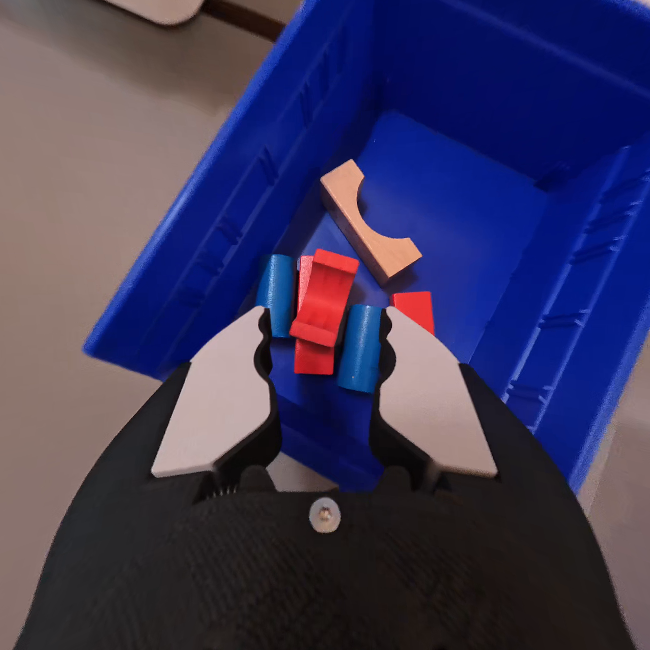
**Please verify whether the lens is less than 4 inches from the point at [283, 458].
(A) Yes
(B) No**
B

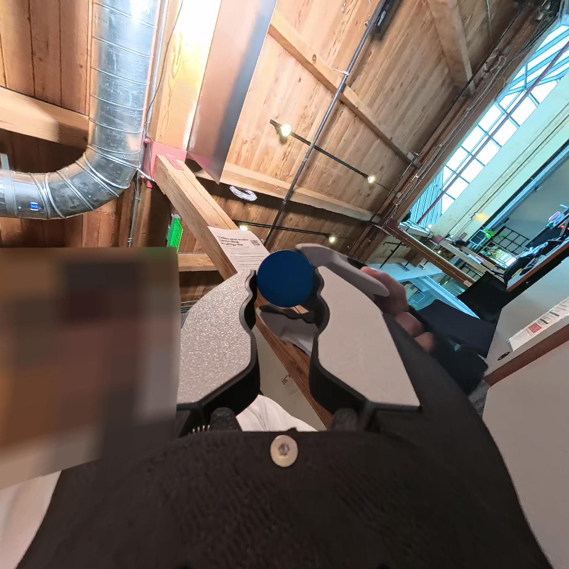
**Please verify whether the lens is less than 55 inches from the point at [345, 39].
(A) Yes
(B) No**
B

